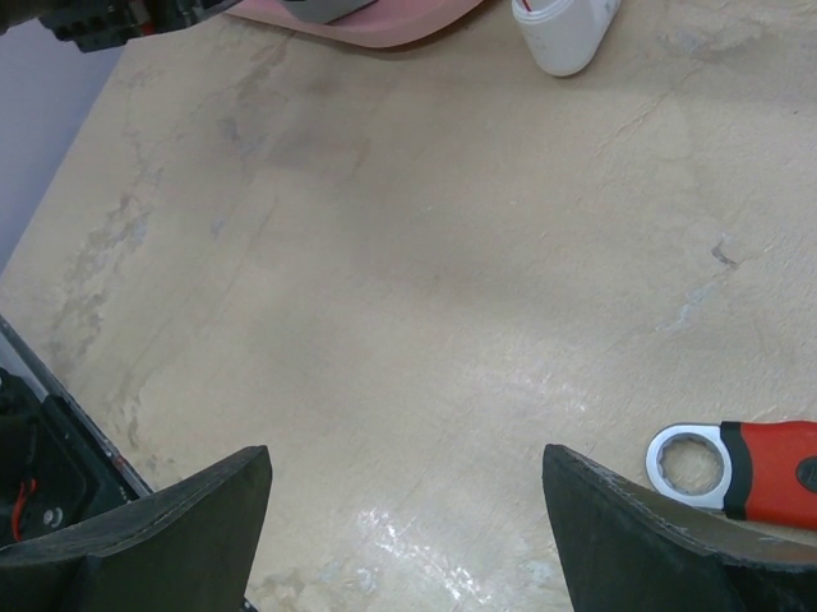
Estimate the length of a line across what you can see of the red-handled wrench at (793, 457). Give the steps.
True span ≈ 3.5 cm
Edge pixels: (792, 525), (794, 420)
Span in pixels = √((794 - 792)² + (525 - 420)²) = 105 px
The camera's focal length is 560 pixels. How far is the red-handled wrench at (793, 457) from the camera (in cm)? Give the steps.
Depth = focal length × true span / span in pixels = 560 × 3.5 / 105 = 18.7 cm
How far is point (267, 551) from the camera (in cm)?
30.6
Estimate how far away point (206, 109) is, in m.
0.49
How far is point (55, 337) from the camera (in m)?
0.51
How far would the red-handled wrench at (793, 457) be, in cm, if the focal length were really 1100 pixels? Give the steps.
Depth = focal length × true span / span in pixels = 1100 × 3.5 / 105 = 36.7 cm
